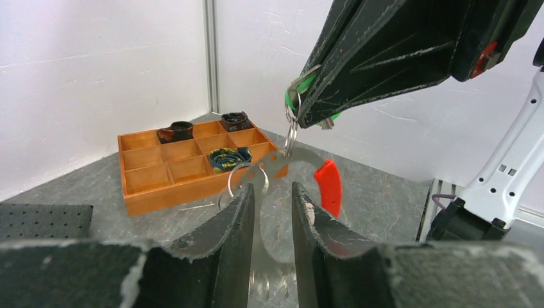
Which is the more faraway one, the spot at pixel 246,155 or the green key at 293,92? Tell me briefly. The spot at pixel 246,155, by depth.
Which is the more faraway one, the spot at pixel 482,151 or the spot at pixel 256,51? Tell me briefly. The spot at pixel 256,51, by depth.
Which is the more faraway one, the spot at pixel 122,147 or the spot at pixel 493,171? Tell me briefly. The spot at pixel 122,147, by depth.
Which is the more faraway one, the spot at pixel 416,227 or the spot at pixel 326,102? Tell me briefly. The spot at pixel 416,227, by depth.
